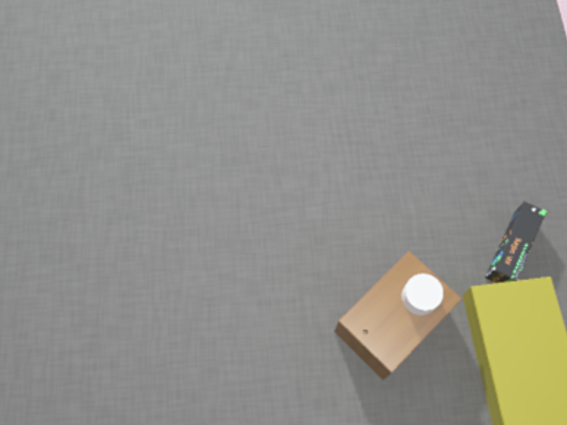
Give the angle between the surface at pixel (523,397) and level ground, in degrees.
0
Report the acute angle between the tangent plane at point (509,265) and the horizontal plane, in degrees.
1
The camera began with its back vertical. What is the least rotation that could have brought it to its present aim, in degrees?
68
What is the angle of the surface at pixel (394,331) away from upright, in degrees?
90
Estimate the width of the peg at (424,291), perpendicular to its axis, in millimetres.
27
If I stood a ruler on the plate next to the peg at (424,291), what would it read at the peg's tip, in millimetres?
16
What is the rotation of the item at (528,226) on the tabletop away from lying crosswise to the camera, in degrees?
62
